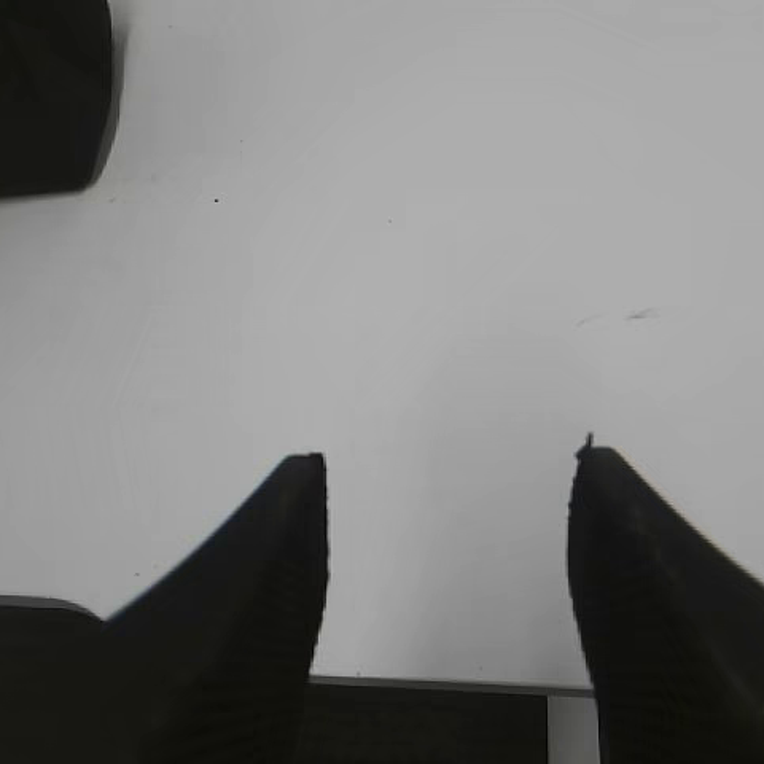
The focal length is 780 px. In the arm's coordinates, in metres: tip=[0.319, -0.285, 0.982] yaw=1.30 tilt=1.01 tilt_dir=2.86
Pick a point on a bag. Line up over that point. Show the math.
Bag: at (27, 96)
Where the gripper would land: (438, 689)
Error right in the picture ≈ -0.155 m
Error up in the picture ≈ 0.203 m
Picture right, in the arm's axes = (cos(yaw), sin(yaw)) = (cos(1.30), sin(1.30)) = (0.267, 0.964)
Picture up, in the arm's axes = (-sin(yaw), cos(yaw)) = (-0.964, 0.267)
Move = error right × picture right + error up × picture up = -0.155 × (0.267, 0.964) + 0.203 × (-0.964, 0.267) = (-0.237, -0.095) m
Goal = tip + move = (0.319, -0.285) + (-0.237, -0.095) = (0.082, -0.380) m
Length of the move = √((-0.237)² + (-0.095)²) = 0.255 m
Lined up already (within 0.02 m)? 0.255 ≥ 0.02, so no
